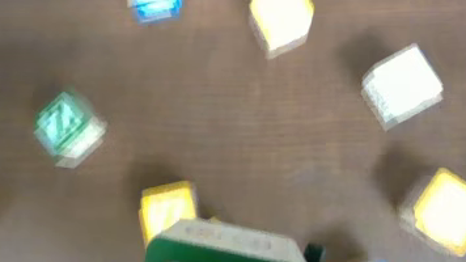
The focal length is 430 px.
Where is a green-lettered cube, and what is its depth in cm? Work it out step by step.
Position in the image: (71, 127)
Opposite edges: (48, 106), (88, 153)
Span in the image = sqrt((88 - 48)^2 + (153 - 106)^2) = 62 px
Real span: about 4.1 cm
Distance from the camera = focal length * real span / span in the image = 430 * 4.1 / 62 = 28.4 cm
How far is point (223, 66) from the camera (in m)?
0.297
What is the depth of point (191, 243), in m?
0.078
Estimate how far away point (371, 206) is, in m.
0.270
